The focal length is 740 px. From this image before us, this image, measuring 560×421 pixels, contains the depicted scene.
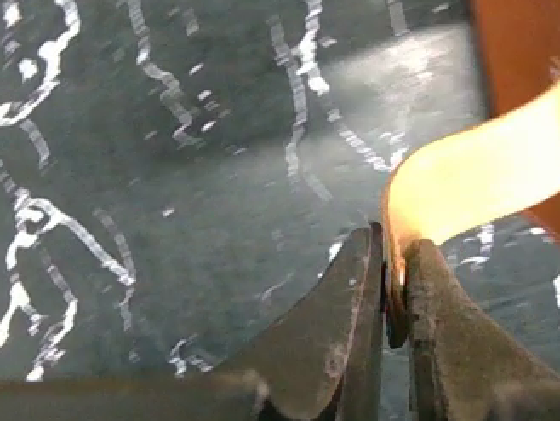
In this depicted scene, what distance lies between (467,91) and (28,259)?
0.454ft

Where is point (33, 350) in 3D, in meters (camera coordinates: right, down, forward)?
(-0.074, 0.043, 0.246)

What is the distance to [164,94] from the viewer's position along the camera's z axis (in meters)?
0.210

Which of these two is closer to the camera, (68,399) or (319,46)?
(68,399)

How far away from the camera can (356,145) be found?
218 mm

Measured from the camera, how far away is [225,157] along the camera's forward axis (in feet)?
0.718

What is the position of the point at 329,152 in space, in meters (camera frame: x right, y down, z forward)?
(0.015, -0.017, 0.219)

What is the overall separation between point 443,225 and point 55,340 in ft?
0.481

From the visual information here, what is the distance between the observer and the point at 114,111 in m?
0.212

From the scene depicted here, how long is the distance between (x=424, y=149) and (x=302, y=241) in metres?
0.098

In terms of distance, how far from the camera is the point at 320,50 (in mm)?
205

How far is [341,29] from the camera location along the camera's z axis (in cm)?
20.2

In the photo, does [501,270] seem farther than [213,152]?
Yes

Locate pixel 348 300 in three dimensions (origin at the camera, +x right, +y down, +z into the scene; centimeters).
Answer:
(1.0, 1.3, 10.6)

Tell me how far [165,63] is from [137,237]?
54 mm

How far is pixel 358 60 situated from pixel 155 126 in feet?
0.196

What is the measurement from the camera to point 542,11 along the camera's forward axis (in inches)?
5.92

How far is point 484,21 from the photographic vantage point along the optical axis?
0.195 meters

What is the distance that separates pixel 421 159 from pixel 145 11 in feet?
0.320

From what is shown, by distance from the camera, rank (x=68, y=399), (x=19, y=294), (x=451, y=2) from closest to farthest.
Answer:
(x=68, y=399), (x=451, y=2), (x=19, y=294)

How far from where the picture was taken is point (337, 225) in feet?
0.754

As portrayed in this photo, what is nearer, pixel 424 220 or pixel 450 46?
pixel 424 220

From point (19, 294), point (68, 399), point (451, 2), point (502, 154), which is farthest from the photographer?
point (19, 294)
